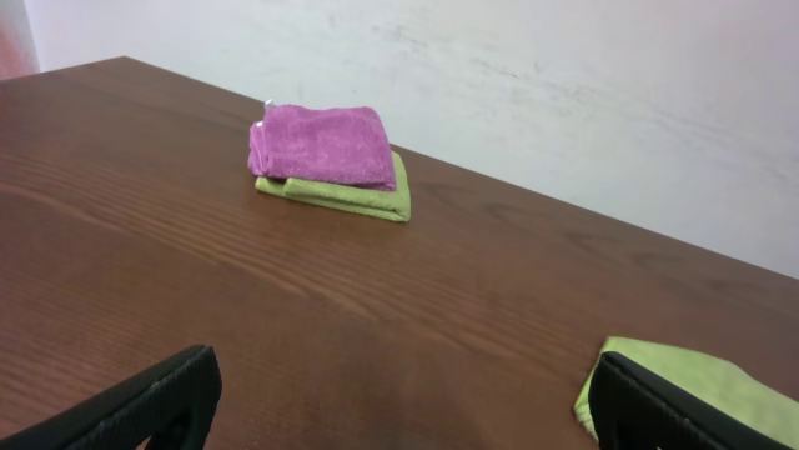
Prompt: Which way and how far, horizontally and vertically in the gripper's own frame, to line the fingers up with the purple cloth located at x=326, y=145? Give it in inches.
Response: left by 3.3 / down by 1.7

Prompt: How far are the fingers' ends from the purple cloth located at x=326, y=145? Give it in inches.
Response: 14.9

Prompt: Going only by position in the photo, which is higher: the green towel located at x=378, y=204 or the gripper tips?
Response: the green towel located at x=378, y=204

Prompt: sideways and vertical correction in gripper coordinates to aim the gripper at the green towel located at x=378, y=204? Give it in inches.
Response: left by 1.0 / down by 4.0

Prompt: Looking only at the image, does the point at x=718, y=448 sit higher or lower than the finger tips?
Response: lower

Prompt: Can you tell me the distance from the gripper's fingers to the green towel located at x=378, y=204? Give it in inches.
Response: 13.8

